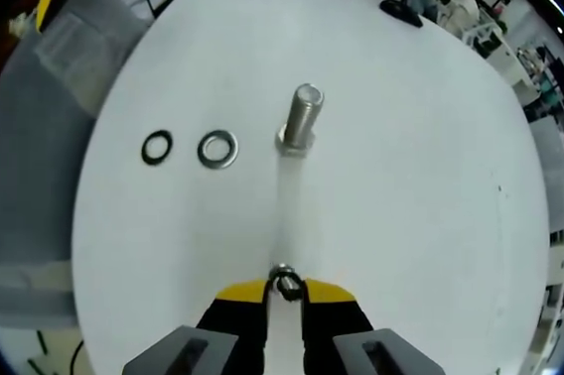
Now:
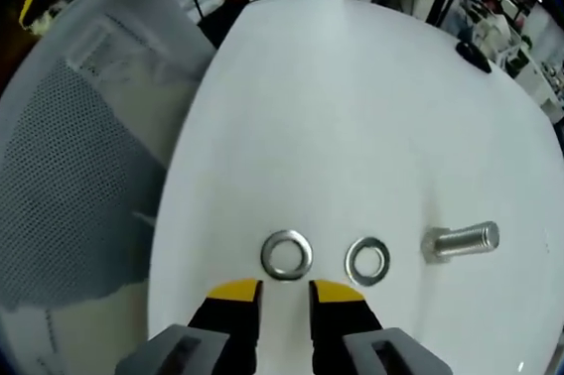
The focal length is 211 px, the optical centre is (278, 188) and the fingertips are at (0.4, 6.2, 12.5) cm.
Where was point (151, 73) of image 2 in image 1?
[114, 61]
